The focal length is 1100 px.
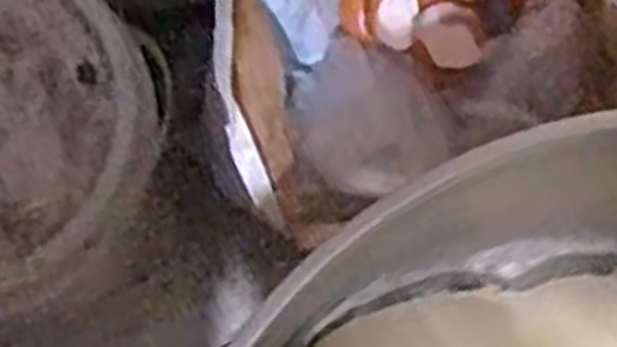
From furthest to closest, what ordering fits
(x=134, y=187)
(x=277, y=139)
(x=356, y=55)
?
(x=134, y=187), (x=356, y=55), (x=277, y=139)

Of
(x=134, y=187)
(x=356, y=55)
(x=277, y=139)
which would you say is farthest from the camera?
(x=134, y=187)

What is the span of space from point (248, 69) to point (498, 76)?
5.76 inches

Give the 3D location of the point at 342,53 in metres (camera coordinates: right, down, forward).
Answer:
(0.020, -0.070, 0.640)

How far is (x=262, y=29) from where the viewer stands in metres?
0.581

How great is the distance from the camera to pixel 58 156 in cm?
86.9

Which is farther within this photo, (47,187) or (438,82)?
(47,187)

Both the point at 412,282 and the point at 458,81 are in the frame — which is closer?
the point at 458,81

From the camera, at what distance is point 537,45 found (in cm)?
61.2

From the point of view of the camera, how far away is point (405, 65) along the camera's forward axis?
25.09 inches

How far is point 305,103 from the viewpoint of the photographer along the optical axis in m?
0.643

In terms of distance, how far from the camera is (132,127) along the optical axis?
0.866 meters

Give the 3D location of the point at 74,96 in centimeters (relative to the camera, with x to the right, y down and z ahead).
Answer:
(-18.7, -6.2, 87.5)

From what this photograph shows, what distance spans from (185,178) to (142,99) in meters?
0.071

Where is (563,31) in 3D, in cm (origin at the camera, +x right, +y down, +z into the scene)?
(14.2, -7.9, 60.9)

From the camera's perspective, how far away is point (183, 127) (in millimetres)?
861

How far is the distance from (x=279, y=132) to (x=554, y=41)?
165 millimetres

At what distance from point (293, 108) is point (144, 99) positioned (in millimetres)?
256

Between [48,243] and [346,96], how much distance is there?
33.5 centimetres

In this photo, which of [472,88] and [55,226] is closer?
[472,88]

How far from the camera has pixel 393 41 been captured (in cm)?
64.1

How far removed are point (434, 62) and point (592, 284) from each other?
0.588ft

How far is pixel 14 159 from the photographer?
874 mm
